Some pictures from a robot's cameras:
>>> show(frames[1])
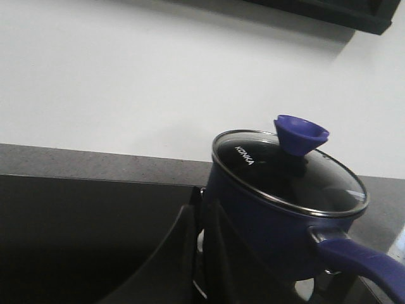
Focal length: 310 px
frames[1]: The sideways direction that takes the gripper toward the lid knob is right.
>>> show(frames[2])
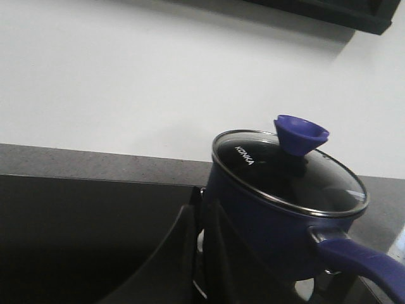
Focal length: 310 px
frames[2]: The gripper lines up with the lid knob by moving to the right.
